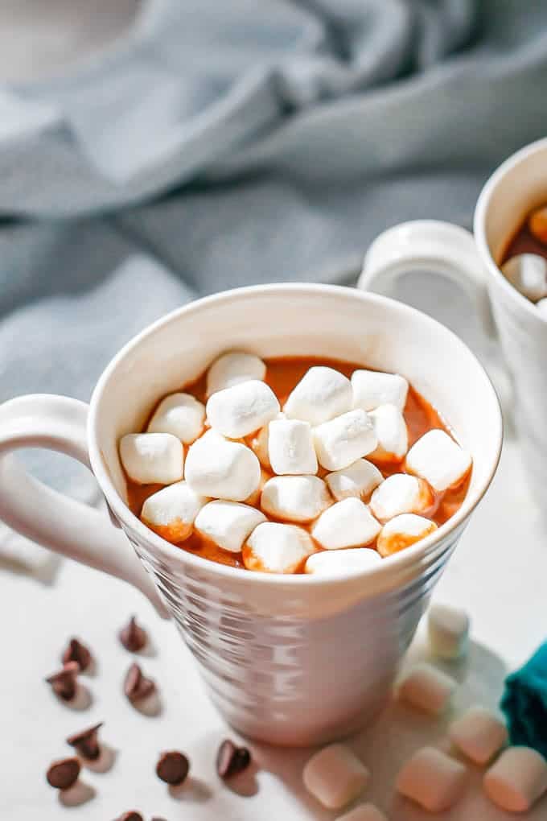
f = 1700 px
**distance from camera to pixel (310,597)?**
It's 34.3 centimeters away.

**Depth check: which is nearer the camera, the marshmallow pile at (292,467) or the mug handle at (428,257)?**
The marshmallow pile is in front.

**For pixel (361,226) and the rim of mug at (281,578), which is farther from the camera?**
Pixel (361,226).

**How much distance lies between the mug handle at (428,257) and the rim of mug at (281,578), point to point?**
approx 12.8 centimeters

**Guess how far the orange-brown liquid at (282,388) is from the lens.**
Approximately 40.4 centimeters.

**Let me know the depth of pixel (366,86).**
I'd say 57.5 centimeters.

